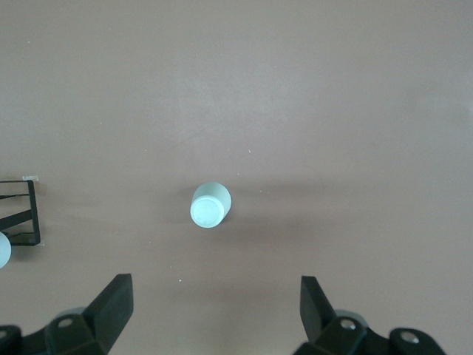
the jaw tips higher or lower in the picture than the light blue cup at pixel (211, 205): lower
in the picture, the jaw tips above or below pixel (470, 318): above
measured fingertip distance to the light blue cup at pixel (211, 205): 307 millimeters
